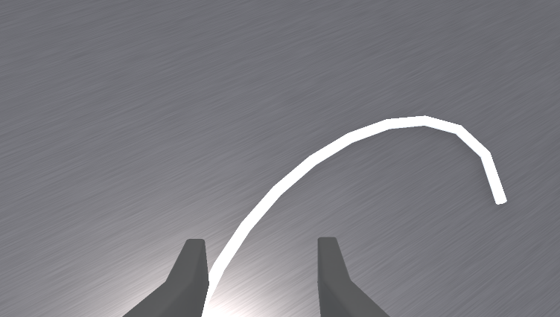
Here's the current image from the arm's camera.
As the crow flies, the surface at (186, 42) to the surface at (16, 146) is 8.9 cm.
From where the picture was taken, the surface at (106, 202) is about 18.7 cm away.
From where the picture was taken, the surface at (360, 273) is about 19.0 cm away.
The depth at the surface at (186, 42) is 22.8 cm.
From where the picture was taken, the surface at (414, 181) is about 21.3 cm away.
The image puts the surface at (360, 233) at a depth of 19.8 cm.
